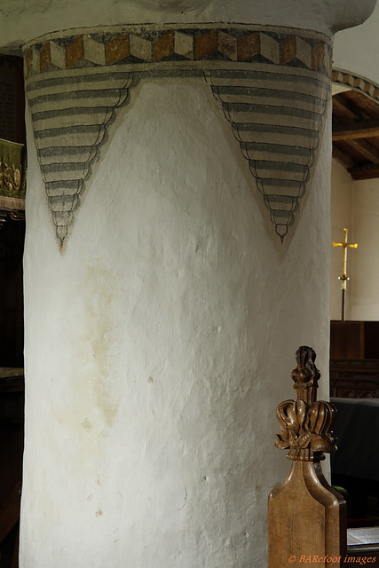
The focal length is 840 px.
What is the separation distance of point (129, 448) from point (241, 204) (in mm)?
1218

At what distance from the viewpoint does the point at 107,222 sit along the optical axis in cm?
386

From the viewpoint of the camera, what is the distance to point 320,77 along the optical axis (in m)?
4.02

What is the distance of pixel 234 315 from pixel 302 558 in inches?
84.1

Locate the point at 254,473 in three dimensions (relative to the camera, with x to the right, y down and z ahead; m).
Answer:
(0.29, 0.85, 3.79)

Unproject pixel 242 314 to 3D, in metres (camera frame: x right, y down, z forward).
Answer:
(0.24, 0.14, 3.82)

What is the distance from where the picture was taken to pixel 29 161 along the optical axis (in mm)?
4148

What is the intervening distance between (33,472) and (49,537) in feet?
1.06

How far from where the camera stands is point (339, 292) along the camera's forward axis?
645 inches

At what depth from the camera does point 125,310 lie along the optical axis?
381cm

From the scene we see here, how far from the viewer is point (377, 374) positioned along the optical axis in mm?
10188

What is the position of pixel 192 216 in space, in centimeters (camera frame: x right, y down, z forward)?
(1, -31, 380)

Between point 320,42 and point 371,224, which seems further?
point 371,224

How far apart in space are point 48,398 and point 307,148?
1.70 meters

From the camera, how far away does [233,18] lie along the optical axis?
3783 millimetres

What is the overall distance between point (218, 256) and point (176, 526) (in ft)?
3.99

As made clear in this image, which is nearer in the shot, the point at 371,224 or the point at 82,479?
the point at 82,479

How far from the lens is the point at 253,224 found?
3.87 meters

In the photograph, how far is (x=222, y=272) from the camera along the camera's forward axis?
381 cm

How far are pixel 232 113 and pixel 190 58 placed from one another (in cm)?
31

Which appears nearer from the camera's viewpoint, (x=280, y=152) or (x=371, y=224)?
(x=280, y=152)
